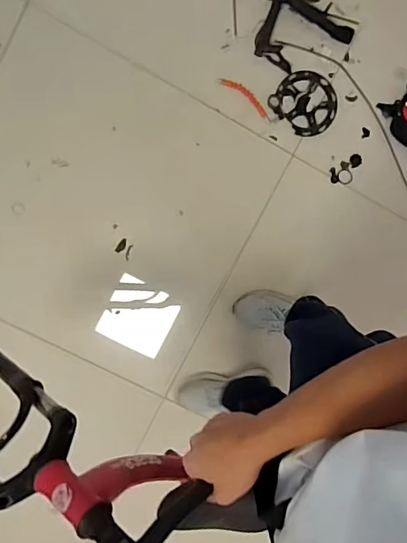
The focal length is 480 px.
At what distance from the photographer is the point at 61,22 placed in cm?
137.1

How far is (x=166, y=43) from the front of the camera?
4.379 ft

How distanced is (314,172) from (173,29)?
537 mm

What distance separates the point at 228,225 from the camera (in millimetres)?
1384

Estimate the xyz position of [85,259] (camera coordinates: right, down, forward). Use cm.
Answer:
(-32.0, -3.2, 140.0)

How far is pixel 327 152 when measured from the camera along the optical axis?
135.3cm

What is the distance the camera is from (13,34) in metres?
1.383

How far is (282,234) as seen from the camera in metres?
1.359

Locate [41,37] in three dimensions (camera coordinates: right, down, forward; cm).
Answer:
(-42.0, -62.2, 137.5)

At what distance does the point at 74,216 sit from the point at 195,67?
20.56 inches

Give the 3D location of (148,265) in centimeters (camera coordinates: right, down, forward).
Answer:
(-15.0, -1.7, 141.2)

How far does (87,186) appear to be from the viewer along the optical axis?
1.387 meters

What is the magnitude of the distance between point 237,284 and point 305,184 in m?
0.345

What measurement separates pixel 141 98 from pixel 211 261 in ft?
1.557

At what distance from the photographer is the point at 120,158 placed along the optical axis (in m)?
1.370

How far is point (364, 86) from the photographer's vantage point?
1334mm

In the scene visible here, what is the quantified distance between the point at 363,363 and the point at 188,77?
1139 mm

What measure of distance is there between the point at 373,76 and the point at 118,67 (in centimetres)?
70.5
